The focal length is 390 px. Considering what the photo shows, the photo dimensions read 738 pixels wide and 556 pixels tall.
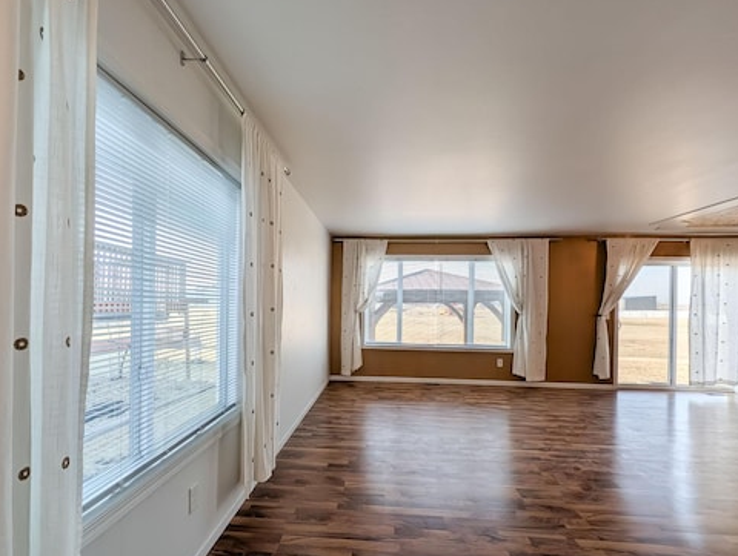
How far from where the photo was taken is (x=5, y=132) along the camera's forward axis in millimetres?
695

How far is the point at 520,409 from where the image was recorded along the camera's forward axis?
456cm

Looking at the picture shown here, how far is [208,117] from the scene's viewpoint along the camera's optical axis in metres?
1.84

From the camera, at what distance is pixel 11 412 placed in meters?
0.68

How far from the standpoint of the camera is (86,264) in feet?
3.06

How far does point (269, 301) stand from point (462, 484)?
179cm

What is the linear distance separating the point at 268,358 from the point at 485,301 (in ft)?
14.5

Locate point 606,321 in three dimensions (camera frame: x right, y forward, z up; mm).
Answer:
(3395, 5674, -656)

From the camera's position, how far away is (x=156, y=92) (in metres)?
1.43

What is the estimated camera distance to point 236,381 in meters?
2.21

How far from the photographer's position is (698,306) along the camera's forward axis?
5.58 metres

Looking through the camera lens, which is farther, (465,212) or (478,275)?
(478,275)

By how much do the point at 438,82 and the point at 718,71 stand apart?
1214 millimetres

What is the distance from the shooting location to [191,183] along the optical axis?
176 centimetres

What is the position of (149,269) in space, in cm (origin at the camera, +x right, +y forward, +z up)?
(-82, 142, 3)

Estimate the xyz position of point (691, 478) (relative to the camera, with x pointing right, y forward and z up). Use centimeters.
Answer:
(230, 277, -145)

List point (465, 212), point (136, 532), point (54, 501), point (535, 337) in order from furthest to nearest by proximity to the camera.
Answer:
point (535, 337), point (465, 212), point (136, 532), point (54, 501)

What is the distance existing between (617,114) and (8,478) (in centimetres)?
282

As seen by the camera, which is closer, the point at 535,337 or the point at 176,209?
the point at 176,209

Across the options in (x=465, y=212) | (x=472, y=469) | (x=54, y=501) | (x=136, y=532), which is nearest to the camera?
(x=54, y=501)

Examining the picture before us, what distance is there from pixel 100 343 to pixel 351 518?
1675 millimetres

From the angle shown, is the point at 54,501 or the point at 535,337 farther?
the point at 535,337

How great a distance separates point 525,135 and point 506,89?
1.92ft
